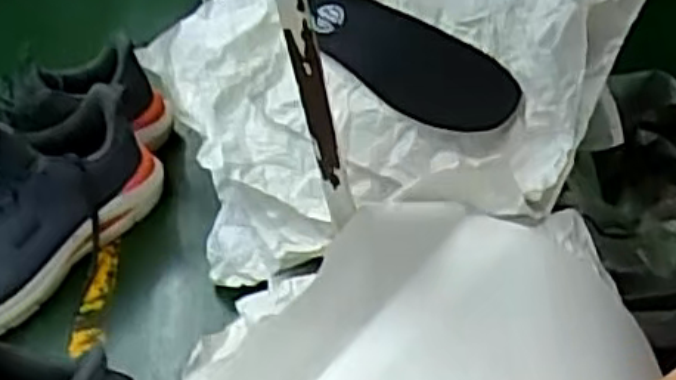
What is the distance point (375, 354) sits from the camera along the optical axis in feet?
2.32

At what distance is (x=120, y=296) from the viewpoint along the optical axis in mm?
942

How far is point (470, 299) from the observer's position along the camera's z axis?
73.9 centimetres

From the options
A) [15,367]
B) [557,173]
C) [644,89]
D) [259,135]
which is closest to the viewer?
[15,367]

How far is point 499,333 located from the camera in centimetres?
72.3

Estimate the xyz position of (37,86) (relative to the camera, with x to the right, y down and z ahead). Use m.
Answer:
(-0.318, -0.110, 0.994)

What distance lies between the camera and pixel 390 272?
29.50 inches

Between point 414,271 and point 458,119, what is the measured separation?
16.3 centimetres

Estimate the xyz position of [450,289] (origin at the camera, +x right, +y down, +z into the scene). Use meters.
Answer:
(0.095, 0.083, 0.747)

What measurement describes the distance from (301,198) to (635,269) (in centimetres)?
47.3

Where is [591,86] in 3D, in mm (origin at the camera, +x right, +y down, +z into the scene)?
(230, -94, 794)

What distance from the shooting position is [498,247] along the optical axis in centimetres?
77.9

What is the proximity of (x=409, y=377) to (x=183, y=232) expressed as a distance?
41.0 centimetres

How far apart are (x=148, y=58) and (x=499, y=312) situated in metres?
0.51

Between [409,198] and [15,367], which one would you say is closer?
[15,367]

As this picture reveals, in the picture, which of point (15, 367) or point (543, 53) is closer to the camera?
point (15, 367)

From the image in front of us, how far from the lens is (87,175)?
941 millimetres

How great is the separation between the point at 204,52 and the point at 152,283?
255mm

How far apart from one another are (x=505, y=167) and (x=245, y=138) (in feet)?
0.89

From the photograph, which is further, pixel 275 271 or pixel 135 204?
pixel 135 204

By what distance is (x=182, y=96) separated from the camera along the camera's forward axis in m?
0.99

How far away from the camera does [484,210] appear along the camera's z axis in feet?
2.64

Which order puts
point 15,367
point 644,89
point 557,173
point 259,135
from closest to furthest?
1. point 15,367
2. point 557,173
3. point 259,135
4. point 644,89
